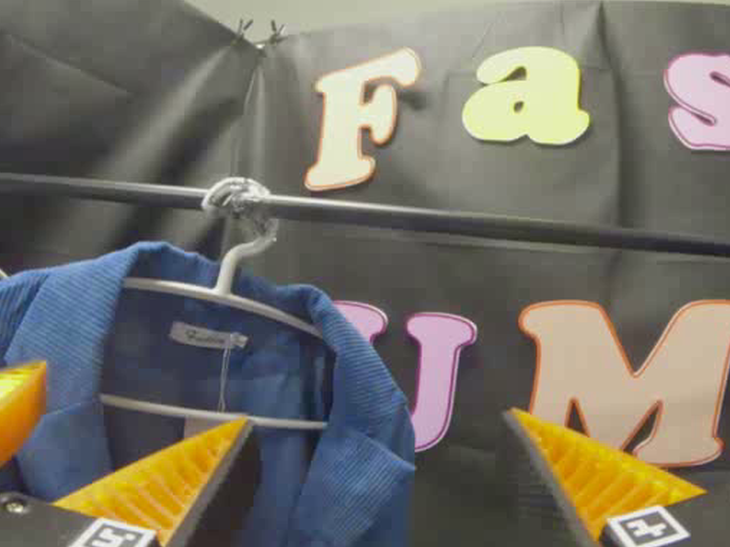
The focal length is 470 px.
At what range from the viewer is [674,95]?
637 mm

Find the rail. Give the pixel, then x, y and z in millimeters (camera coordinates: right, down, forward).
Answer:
(454, 219), at (64, -43, 320)

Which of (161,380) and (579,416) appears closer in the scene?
(161,380)

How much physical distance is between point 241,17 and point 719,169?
56.83 inches

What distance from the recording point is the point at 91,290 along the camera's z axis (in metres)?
0.257

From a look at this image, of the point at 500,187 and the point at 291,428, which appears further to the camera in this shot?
the point at 500,187

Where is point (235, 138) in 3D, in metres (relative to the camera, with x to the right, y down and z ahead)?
(-0.347, -0.399, 1.126)

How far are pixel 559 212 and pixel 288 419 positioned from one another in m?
0.576

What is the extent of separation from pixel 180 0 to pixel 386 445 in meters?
1.266

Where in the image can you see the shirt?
(311, 462)

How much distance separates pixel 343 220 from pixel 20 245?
0.696 meters

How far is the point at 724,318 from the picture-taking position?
0.507 metres

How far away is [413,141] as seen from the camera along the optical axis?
34.24 inches

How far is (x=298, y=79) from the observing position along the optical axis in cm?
110.4

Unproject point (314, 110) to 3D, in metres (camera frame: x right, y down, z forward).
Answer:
(-0.124, -0.446, 1.035)

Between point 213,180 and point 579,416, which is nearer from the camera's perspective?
point 579,416

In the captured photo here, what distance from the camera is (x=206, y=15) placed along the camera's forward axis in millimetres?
1044

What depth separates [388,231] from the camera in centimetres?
83.1

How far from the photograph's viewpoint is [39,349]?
0.757 feet
